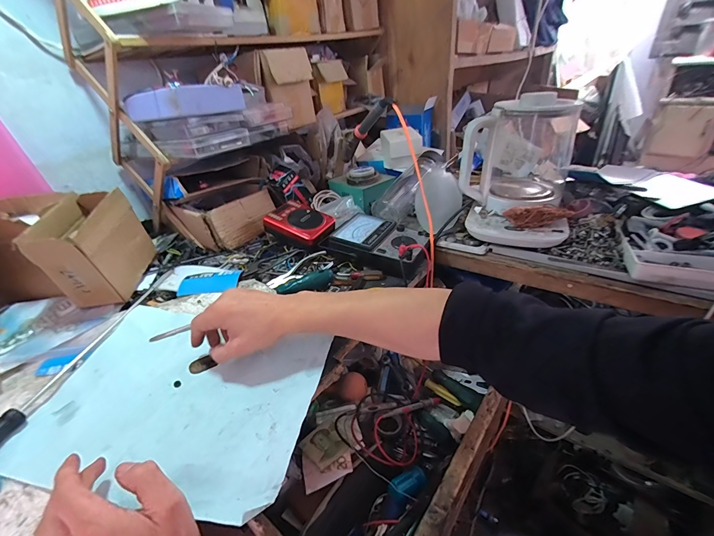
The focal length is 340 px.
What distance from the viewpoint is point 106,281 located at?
544mm

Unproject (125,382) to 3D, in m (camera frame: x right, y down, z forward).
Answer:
(-0.302, 0.150, 0.441)

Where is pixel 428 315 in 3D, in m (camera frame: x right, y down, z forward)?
(0.076, 0.050, 0.358)

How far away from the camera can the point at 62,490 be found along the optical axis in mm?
263

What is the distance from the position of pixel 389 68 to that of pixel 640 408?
1.08m

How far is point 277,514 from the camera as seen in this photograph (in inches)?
17.14

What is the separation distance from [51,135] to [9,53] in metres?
0.14

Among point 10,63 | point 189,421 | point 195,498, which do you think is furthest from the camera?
point 10,63

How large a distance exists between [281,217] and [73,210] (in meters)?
0.35

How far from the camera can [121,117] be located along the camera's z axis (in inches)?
24.62

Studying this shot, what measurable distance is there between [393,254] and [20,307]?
64.7 cm

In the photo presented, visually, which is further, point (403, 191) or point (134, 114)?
point (403, 191)

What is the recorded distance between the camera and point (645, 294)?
0.47 meters

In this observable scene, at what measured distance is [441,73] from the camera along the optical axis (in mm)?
956

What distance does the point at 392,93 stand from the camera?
1.08 m

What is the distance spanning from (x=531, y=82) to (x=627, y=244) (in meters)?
1.36

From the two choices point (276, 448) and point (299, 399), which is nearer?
point (276, 448)

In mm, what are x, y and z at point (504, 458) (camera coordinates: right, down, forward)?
(426, 551, 975)

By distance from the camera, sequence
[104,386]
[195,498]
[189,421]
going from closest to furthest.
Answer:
[195,498], [189,421], [104,386]

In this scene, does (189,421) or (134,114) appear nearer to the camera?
(189,421)

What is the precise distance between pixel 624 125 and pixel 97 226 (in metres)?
2.34

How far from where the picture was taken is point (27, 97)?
0.63 meters

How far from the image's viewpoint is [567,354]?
0.891 ft
